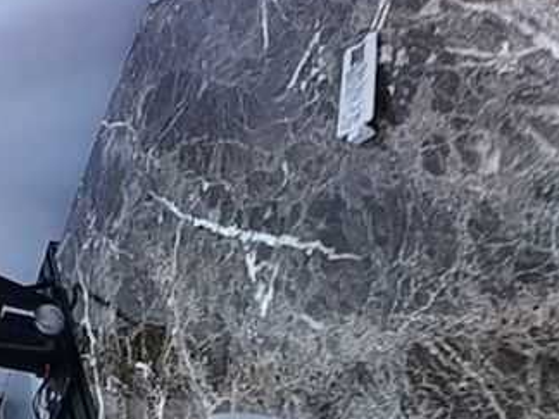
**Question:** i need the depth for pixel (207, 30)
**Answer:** Roughly 0.484m from the viewpoint.

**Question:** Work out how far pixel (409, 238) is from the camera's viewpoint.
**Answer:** About 0.230m from the camera.

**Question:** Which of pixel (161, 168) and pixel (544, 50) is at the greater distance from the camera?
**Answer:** Pixel (161, 168) is farther.

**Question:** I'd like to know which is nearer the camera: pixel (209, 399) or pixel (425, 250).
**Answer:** Pixel (425, 250) is closest.

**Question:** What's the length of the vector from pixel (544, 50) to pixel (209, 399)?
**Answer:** They're about 0.243m apart.

